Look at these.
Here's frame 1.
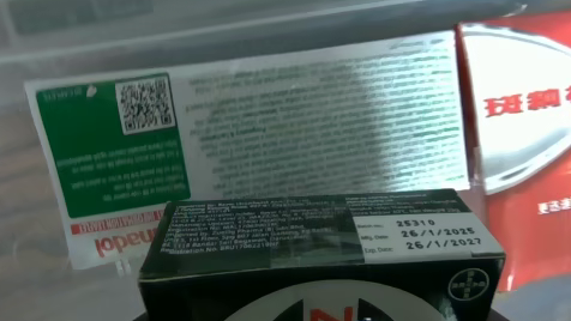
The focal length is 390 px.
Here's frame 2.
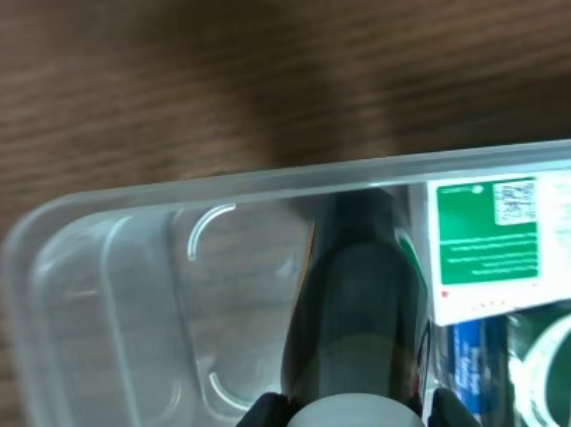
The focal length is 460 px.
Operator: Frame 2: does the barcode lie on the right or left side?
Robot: right
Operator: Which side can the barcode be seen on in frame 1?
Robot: left
